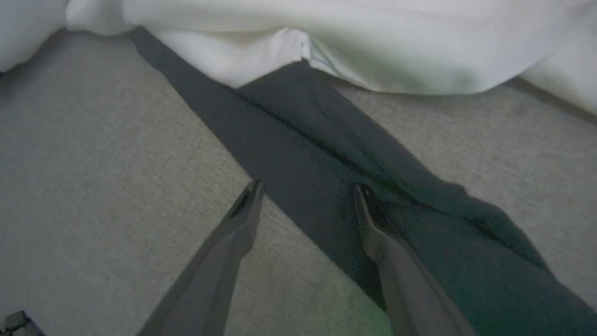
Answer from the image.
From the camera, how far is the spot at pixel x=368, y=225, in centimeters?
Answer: 8.3cm
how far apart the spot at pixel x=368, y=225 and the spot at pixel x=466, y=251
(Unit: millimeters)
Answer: 45mm
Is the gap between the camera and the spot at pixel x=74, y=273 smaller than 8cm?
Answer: nope
